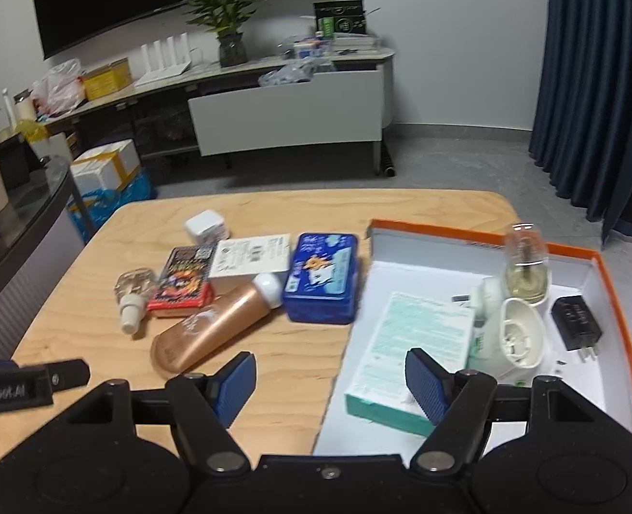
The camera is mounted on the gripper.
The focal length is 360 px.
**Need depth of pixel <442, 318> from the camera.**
~25 cm

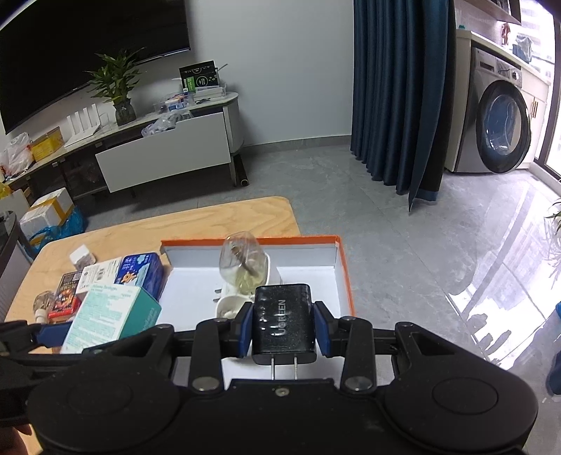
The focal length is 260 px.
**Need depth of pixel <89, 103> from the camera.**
~102 cm

